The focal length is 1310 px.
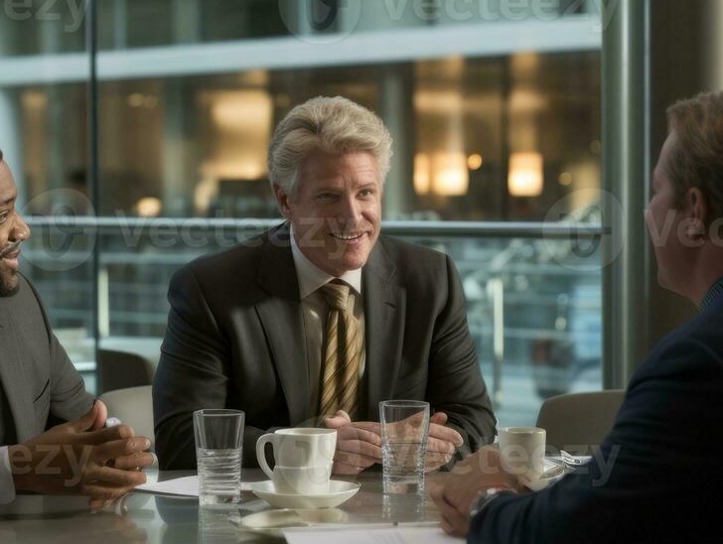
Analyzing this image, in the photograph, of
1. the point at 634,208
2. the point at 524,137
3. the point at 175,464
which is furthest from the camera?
the point at 524,137

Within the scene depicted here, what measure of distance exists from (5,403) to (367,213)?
2.68ft

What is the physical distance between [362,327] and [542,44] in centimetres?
511

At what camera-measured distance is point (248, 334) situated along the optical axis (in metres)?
2.60

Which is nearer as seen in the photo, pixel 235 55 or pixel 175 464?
pixel 175 464

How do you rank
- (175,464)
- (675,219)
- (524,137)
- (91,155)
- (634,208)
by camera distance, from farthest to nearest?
(524,137) → (91,155) → (634,208) → (175,464) → (675,219)

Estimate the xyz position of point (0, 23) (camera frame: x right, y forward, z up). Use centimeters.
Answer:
(-220, 791, 152)

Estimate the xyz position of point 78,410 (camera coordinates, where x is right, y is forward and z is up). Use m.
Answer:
(-0.56, 2.56, -0.27)

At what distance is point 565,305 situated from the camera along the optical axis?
5.24m

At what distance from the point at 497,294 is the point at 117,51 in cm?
417

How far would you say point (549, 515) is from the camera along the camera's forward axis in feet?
5.18

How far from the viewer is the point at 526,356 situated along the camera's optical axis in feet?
16.9

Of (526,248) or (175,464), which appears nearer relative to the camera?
(175,464)

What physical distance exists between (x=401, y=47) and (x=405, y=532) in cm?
617

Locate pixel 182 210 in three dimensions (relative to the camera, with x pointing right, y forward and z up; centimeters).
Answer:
(-114, 833, 39)

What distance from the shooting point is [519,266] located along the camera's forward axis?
16.9ft

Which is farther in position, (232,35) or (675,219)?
(232,35)

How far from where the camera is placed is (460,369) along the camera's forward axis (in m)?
2.73

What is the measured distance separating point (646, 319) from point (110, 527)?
7.87 feet

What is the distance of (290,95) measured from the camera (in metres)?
8.17

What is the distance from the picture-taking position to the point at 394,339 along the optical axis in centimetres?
266

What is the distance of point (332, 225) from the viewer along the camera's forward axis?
2634mm

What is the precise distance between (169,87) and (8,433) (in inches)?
249
